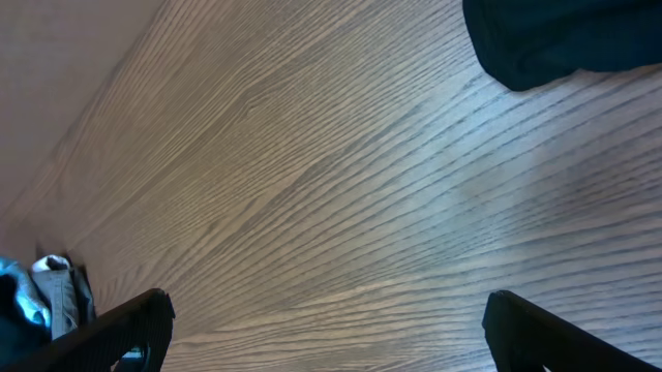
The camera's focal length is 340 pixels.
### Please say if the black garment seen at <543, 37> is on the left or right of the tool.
right

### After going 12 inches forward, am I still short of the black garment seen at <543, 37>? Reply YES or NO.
NO

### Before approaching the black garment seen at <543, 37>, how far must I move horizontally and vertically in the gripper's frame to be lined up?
right 4.8 inches, up 2.7 inches

